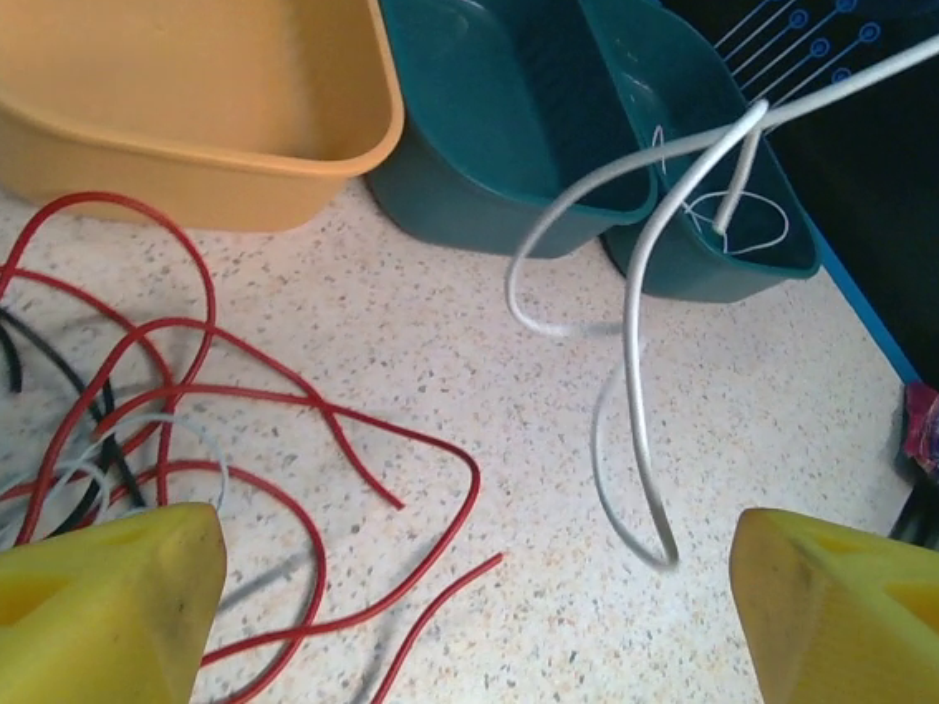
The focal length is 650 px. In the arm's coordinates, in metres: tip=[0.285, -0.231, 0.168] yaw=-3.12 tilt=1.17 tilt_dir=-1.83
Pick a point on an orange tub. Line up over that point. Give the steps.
Orange tub: pixel (189, 62)
Spot straight below the gripper: (204, 653)
Error right in the image ≈ -0.070 m
Error up in the image ≈ 0.243 m
Image right, in the arm's axes = (cos(yaw), sin(yaw)) = (cos(-3.12), sin(-3.12)) = (-1.000, -0.022)
Image up, in the arm's axes = (-sin(yaw), cos(yaw)) = (0.022, -1.000)
Move = error right × image right + error up × image up = -0.070 × (-1.000, -0.022) + 0.243 × (0.022, -1.000) = (0.075, -0.241) m
Target = tip + move = (0.285, -0.231) + (0.075, -0.241) = (0.360, -0.472) m
Length of the move = √(0.075² + (-0.241)²) = 0.252 m
Lined up before moving (within 0.02 m)? 0.252 ≥ 0.02, so no
